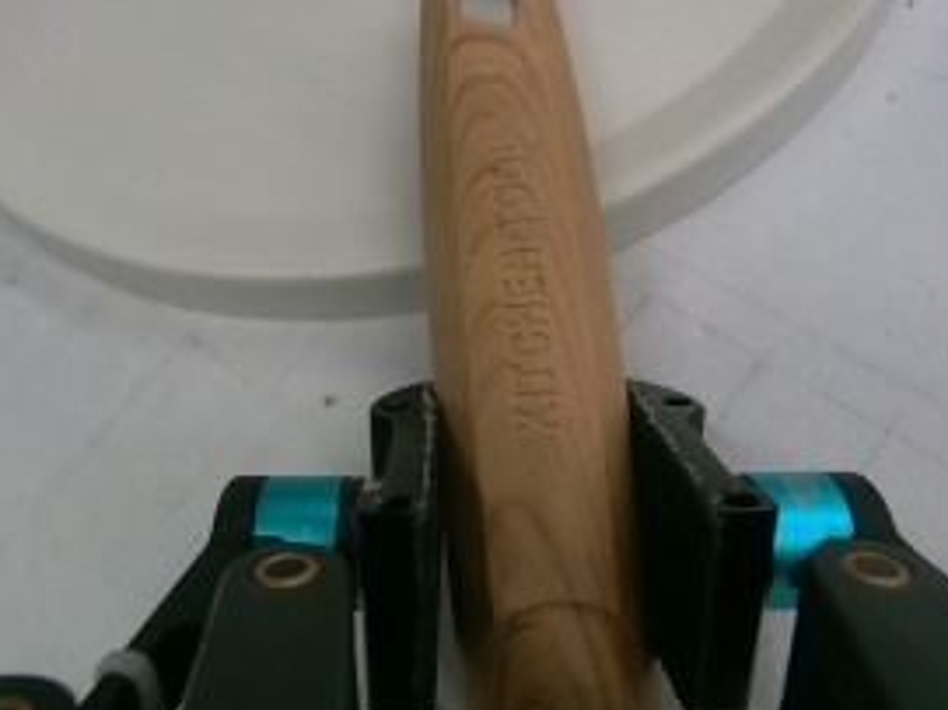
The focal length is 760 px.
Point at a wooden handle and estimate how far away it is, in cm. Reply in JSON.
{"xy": [529, 382], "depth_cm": 8.2}
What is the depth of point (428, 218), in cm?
10.3
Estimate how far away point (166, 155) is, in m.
0.122
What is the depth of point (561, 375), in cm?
8.3
